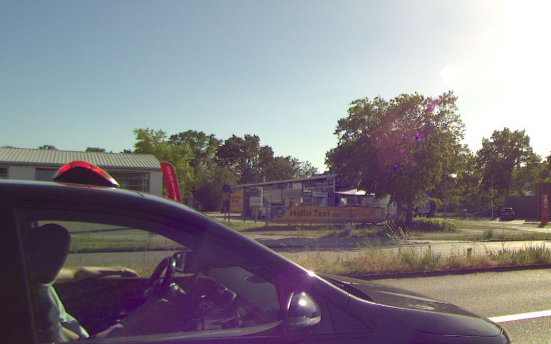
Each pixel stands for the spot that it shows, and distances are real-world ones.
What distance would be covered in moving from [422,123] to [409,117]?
3.31m

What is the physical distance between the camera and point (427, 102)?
98.5 ft

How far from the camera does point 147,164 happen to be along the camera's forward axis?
185 ft

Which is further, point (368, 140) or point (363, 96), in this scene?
point (368, 140)

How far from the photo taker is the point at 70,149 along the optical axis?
61.6 meters

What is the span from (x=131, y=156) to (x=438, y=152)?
3853 cm

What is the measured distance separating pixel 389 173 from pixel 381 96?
5.04 metres

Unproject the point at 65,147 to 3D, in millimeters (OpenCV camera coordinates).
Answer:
(-22858, -2563, 63358)

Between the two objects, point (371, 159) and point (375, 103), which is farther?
point (375, 103)

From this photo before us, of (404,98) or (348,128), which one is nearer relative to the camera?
(404,98)

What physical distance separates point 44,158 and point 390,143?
3657 cm

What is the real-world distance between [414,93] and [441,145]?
133 inches

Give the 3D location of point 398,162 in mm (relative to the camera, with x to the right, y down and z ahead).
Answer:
(7934, -630, 32356)

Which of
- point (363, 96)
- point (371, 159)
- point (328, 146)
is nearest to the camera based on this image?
point (371, 159)

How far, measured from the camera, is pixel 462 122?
30938 mm

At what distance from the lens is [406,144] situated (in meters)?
30.6

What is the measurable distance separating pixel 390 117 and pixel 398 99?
115cm

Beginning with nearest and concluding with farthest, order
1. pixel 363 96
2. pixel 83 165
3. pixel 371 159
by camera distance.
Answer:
pixel 371 159 → pixel 363 96 → pixel 83 165

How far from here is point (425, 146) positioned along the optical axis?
31.1 metres

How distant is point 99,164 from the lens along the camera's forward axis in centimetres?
5505

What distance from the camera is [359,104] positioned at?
31832 millimetres

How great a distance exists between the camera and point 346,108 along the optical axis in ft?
107

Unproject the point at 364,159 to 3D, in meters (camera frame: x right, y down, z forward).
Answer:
(5.24, -0.74, 29.64)
